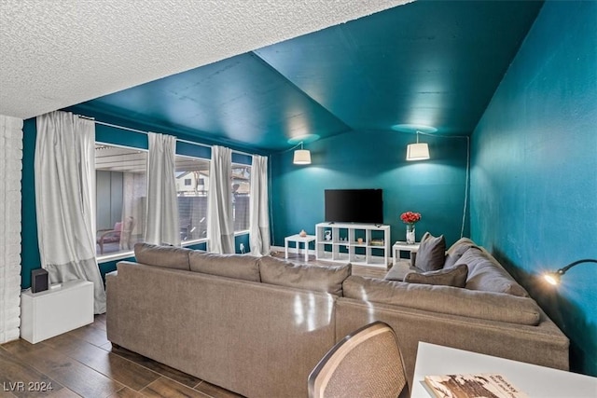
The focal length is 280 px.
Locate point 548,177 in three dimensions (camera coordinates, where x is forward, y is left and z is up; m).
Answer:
(1.53, -1.35, 0.12)

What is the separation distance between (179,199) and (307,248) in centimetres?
258

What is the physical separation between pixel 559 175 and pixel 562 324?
744mm

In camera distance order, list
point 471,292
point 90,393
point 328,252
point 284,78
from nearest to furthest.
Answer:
1. point 471,292
2. point 90,393
3. point 284,78
4. point 328,252

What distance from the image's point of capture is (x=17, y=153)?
2656mm

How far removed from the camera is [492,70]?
7.98 ft

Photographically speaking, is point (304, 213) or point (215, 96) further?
point (304, 213)

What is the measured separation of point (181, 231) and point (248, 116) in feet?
7.44

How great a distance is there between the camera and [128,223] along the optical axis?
399 cm

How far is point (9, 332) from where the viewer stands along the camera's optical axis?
8.55ft

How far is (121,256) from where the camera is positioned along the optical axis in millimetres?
3758

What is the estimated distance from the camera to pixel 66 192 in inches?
121

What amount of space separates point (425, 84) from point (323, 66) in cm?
106

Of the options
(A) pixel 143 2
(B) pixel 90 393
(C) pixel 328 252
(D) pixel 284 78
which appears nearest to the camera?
(A) pixel 143 2

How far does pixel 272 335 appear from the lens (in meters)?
1.71

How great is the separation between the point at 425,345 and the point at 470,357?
160 millimetres

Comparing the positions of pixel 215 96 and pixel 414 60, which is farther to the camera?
pixel 215 96

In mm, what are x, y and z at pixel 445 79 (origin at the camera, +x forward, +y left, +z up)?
(2725, -1411, 1147)

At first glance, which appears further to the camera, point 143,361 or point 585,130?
point 143,361

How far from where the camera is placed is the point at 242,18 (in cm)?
116

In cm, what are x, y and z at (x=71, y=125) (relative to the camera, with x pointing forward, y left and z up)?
(314, 252, 82)

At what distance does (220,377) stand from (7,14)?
2.16 m

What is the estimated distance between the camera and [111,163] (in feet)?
12.4
